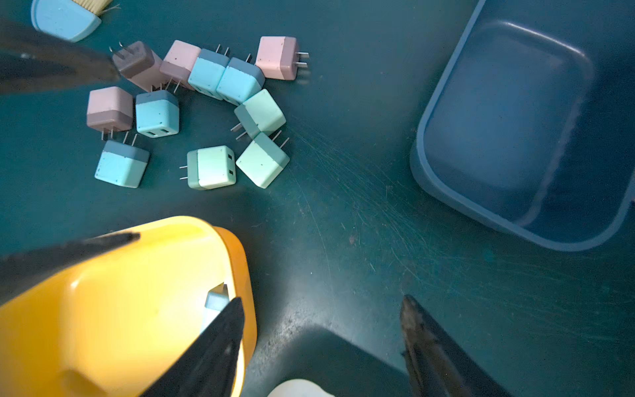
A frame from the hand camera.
If the image were cropped to keep only x < width / 2, would the part of the dark-blue box at x=508, y=120 be cut out?
[A] no
[B] yes
[B] yes
Facing the lens head-on, would the yellow tray at x=103, y=309 be off to your right or left?
[A] left
[B] right
[B] right
Splitting the image down the middle and listing items per half, on which half's list, left or right, does the loose plugs at x=208, y=74 appear?
[A] left
[B] right
[A] left
Relative to the loose plugs at x=208, y=74, is a rightward gripper move in the camera view a move toward or away from it?
[A] away from
[B] toward
[A] away from
